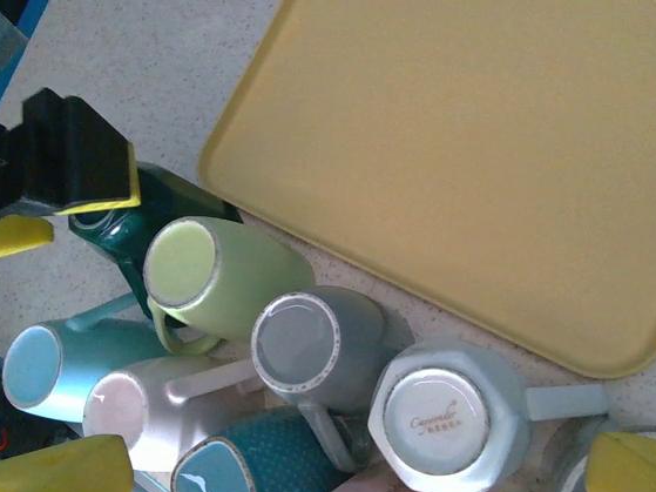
Looking at the gripper, you'd find the dark mug @ 120,234 off to the left in this shot.
Toward the dark mug @ 120,234, the yellow plastic tray @ 514,159 must move in the image in this vertical direction: down.
Side of the yellow plastic tray @ 514,159 the gripper is on (as seen in the image): left
